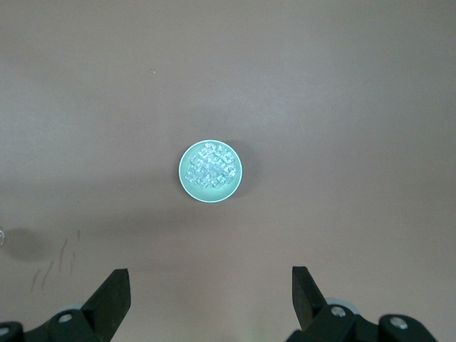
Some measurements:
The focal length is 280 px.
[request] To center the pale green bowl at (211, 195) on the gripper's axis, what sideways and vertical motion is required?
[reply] left 0.026 m / down 0.043 m
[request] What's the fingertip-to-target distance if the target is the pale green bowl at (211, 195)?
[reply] 0.447 m
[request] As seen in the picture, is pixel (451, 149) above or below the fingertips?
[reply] above
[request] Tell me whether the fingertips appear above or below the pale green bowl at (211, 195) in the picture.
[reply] below
